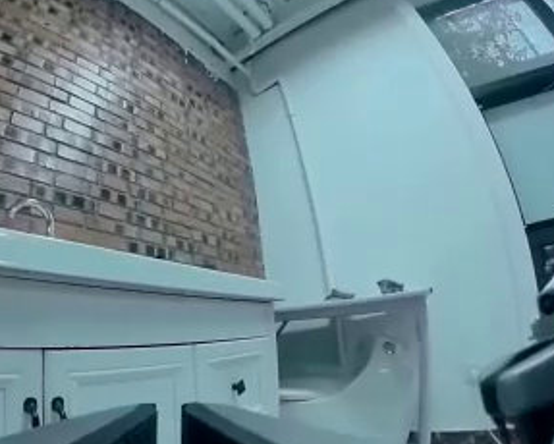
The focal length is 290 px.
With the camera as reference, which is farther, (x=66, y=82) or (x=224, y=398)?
(x=66, y=82)

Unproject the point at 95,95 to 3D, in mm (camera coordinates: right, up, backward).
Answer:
(-690, 548, -989)

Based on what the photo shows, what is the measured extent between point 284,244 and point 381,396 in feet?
3.34

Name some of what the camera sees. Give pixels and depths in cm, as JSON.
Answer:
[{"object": "handles", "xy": [31, 406], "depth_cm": 22.0}]

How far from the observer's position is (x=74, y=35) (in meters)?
0.97

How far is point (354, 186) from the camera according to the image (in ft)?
5.62

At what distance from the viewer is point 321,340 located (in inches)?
61.86

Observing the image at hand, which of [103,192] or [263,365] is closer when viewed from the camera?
[263,365]

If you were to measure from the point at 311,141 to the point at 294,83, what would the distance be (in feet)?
1.59

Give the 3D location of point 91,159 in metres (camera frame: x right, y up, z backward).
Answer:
(-0.643, 0.248, -0.896)

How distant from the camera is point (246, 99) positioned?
2202 millimetres

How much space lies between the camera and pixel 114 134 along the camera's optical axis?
1032mm

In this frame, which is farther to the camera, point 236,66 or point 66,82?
point 236,66

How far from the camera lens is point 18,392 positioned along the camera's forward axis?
0.21 metres

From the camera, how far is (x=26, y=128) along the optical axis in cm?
68.5

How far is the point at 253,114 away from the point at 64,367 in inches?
82.84

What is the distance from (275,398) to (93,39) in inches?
63.24

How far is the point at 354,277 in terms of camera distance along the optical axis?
1.60 m
